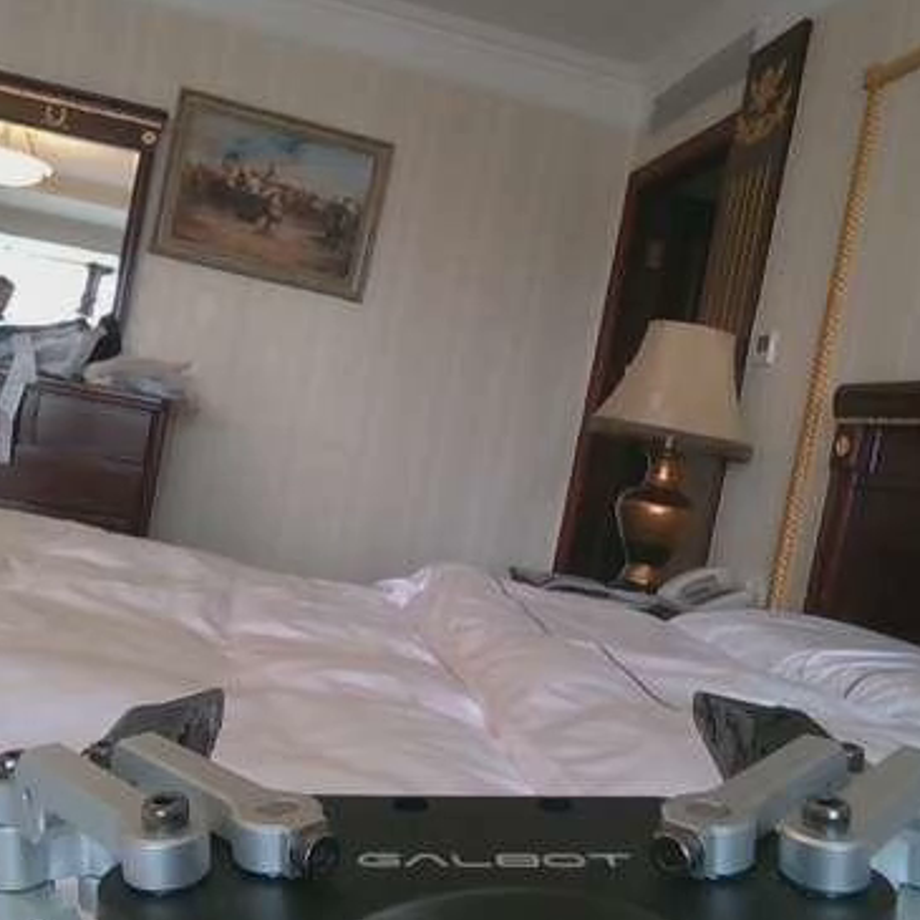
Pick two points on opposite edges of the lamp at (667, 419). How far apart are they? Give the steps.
Physical size ≈ 58.4 cm
Edge pixels: (654, 321), (683, 533)
Size in the image = √((683 − 654)² + (533 − 321)²) = 214 px
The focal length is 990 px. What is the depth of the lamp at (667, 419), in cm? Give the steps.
Depth = focal length × physical size ÷ size in the image = 990 × 58.4 ÷ 214 = 270.2 cm
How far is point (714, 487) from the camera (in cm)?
283.1
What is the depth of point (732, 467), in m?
2.788
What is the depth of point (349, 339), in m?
3.811
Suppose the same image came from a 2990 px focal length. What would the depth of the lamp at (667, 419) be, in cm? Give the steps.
Depth = focal length × physical size ÷ size in the image = 2990 × 58.4 ÷ 214 = 816.0 cm
